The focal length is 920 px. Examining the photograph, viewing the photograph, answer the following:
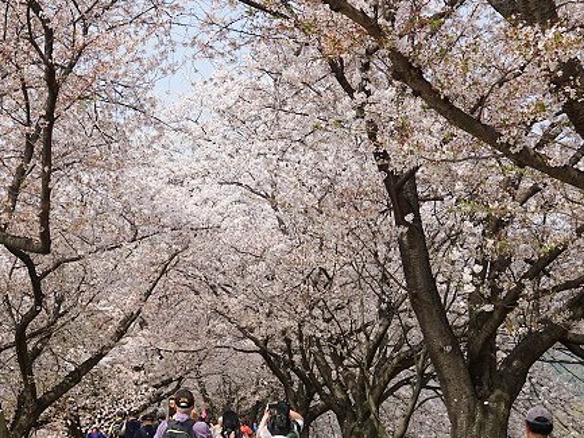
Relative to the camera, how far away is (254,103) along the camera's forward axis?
19021 millimetres

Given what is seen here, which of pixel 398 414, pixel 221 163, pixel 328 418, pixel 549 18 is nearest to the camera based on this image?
pixel 549 18

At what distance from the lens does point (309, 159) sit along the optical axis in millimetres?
19071

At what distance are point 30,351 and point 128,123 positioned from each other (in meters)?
5.74

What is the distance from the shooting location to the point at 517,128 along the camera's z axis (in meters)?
9.23

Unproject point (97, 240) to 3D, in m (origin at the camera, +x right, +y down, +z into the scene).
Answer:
(-4.18, 0.47, 19.55)

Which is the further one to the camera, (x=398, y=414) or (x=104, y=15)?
(x=398, y=414)

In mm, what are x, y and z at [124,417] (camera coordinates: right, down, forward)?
(-5744, 6820, 31351)

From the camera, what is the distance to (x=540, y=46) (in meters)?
7.82

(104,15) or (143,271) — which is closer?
(104,15)

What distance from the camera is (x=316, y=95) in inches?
595

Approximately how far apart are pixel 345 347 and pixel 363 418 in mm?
1682

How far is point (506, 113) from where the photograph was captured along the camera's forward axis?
9.89 m

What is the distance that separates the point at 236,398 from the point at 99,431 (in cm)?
1270

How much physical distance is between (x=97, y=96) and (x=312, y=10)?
17.4ft

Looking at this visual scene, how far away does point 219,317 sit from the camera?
82.4 feet

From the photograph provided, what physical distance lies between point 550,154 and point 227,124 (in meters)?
11.8

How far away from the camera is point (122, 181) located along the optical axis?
18884 mm

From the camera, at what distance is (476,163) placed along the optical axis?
12577mm

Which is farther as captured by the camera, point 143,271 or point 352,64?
point 143,271

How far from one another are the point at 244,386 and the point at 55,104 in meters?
30.6

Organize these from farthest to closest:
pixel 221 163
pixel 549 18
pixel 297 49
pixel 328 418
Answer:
pixel 328 418 → pixel 221 163 → pixel 297 49 → pixel 549 18

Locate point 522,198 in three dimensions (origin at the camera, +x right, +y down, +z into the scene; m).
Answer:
(3.12, -0.28, 12.81)
